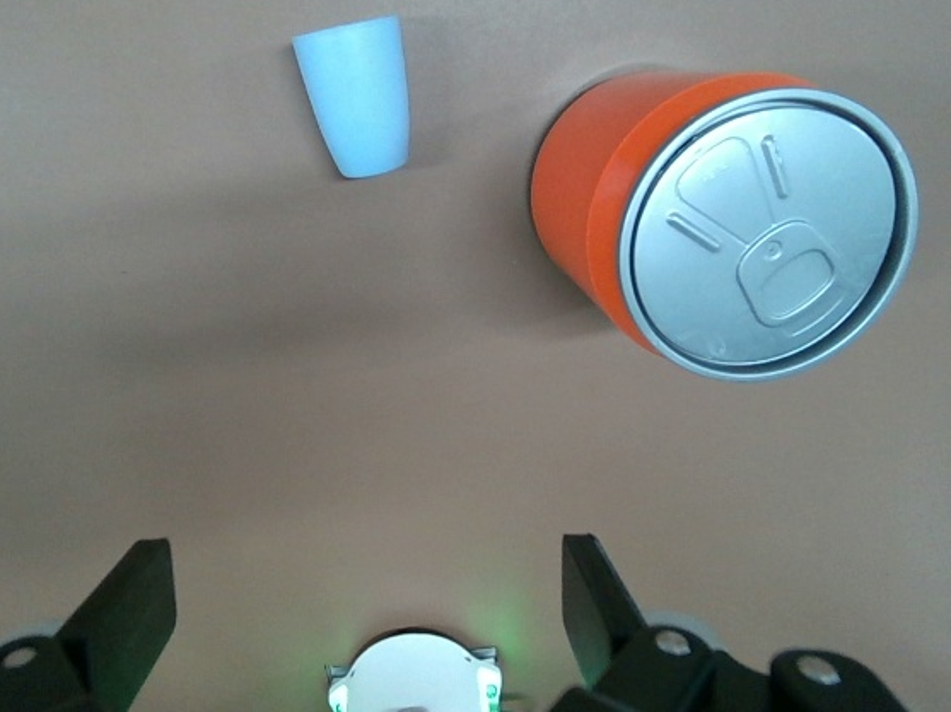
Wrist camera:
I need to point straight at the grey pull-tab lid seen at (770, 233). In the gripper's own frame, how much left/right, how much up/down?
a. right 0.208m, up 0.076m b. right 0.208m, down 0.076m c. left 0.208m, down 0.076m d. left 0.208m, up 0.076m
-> a
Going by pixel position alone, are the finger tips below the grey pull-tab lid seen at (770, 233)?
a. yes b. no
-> a
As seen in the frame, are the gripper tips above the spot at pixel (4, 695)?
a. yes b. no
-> a
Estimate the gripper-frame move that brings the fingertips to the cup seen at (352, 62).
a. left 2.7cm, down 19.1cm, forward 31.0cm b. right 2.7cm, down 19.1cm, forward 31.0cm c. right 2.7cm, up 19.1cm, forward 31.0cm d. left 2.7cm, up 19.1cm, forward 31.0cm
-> d
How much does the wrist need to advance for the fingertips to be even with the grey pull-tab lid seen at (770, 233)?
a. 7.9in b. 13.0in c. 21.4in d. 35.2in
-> a
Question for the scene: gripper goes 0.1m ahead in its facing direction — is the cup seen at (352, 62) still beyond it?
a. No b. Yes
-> b
